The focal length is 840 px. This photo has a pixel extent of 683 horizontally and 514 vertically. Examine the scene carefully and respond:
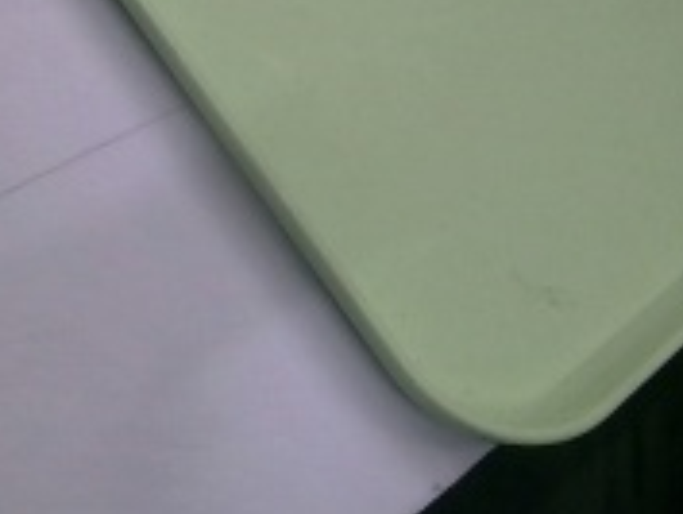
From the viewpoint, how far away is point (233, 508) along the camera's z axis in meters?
0.17

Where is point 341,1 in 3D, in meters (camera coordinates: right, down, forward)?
(0.000, -0.070, 0.229)

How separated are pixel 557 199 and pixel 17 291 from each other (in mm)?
139

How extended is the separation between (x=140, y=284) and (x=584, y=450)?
118mm

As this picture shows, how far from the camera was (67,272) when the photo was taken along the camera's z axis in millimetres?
177

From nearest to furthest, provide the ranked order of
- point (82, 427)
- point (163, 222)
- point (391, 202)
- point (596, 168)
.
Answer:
point (82, 427)
point (163, 222)
point (391, 202)
point (596, 168)

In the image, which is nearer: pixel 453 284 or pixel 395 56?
pixel 453 284

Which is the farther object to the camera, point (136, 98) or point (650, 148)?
point (650, 148)

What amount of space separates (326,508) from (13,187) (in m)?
0.10

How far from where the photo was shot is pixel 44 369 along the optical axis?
0.17 metres

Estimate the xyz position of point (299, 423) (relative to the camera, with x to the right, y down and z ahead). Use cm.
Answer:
(-1.0, 3.5, 18.4)

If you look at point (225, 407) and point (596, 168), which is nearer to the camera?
point (225, 407)

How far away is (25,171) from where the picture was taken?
7.13 inches

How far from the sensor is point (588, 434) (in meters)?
0.23

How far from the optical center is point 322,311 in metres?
0.20

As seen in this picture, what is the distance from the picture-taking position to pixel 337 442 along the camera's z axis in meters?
0.18

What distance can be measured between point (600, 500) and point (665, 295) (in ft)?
0.18

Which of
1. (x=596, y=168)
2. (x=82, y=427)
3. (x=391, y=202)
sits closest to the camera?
(x=82, y=427)

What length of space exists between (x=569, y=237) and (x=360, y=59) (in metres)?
0.07

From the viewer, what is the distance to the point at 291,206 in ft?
0.63

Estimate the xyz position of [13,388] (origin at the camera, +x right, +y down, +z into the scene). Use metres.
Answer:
(-0.066, 0.027, 0.164)

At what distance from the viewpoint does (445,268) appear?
0.21 m

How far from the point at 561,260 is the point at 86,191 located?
0.12 metres
